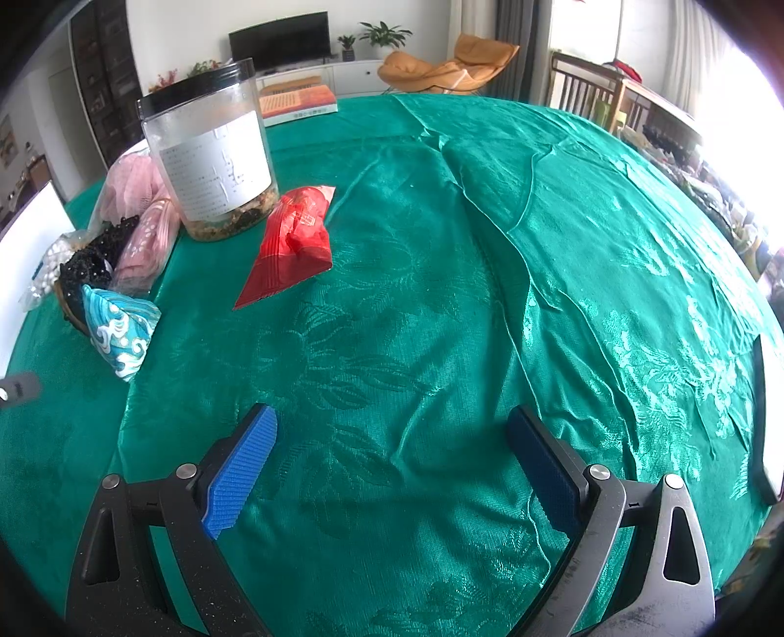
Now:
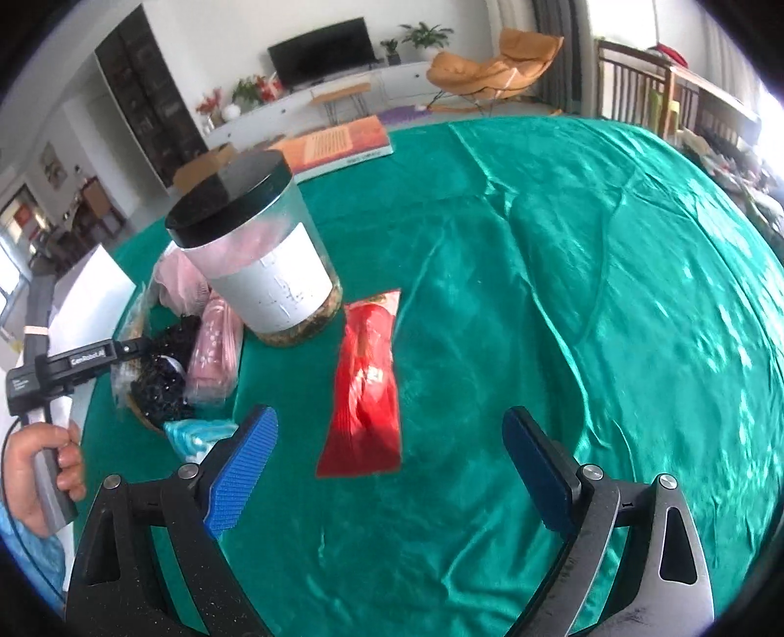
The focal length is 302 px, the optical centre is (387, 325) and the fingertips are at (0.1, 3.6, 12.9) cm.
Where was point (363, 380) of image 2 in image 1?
[295, 218]
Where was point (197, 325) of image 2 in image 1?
[134, 225]
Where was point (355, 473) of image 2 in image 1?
[278, 291]
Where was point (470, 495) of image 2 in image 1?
[413, 351]
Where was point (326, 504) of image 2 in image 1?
[243, 370]
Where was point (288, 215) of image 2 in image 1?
[245, 100]
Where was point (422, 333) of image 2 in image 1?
[355, 218]
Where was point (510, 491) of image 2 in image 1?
[460, 344]
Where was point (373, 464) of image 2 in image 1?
[300, 276]
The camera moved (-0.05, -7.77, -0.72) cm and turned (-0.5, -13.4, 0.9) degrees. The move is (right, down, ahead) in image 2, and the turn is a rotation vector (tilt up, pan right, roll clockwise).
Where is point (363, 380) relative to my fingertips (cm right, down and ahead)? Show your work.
Match in image 1: (295, 218)
Lens distortion: small
With the camera's turn undone = (295, 218) rotated by (0.5, 13.4, -0.9) degrees = (367, 220)
Parallax in y = 220 - 380 = -160 px
Pixels from centre = 220 - 325 = -105 px
Depth = (focal length * move down - pixels from centre * move ahead) / parallax = (302 * (-7.77) - (-105) * (-0.72)) / (-160) = (-2346.54 - 75.6) / (-160) = -2422.14 / (-160) = 15.1 cm
Right of the camera = (x - centre x) * depth / focal length = (363 - 387) * 15.1 / 302 = -1.2 cm
Down from the camera = (y - centre y) * depth / focal length = (380 - 325) * 15.1 / 302 = 2.8 cm
Offset = (right, down, depth) - fingertips = (-1.2, 2.8, 15.1) - (0.1, 3.6, 12.9) = (-1.3, -0.8, 2.2) cm
Between the fingers? no
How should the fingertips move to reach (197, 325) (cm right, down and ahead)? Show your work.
Match in image 1: (134, 225)
Lens distortion: too large to triangulate
Depth ~ 21.1 cm
Right of the camera ~ -15.5 cm
Down from the camera ~ 0.0 cm
Offset = (right, down, depth) - fingertips = (-15.5, 0.0, 21.1) - (0.1, 3.6, 12.9) = (-15.6, -3.6, 8.2) cm
Between the fingers? no
